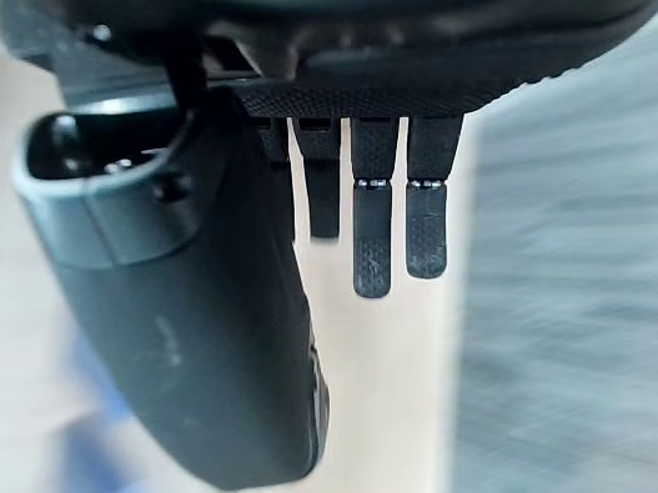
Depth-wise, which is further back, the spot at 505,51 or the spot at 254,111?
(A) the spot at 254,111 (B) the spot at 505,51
(A) the spot at 254,111
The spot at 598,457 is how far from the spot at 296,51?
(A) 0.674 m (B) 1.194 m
(A) 0.674 m
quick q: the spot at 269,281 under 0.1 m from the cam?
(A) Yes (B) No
(A) Yes
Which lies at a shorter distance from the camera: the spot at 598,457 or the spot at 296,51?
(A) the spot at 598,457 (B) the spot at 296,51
(B) the spot at 296,51
